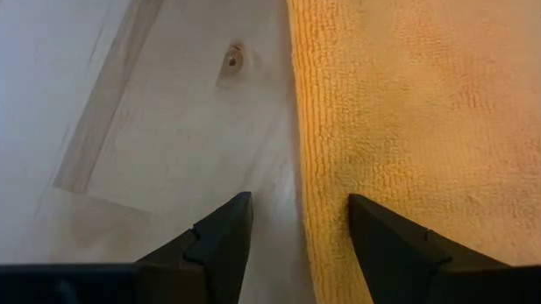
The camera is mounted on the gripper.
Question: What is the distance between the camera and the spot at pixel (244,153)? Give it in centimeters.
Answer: Around 9.1 cm

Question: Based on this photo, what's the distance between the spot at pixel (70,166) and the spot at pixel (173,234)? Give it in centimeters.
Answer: Around 3.6 cm

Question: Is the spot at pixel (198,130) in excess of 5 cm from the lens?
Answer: Yes

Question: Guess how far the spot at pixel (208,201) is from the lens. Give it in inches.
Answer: Around 3.5 in

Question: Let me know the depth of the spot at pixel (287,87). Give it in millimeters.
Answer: Around 96 mm

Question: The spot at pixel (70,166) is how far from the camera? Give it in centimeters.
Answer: Around 8.4 cm

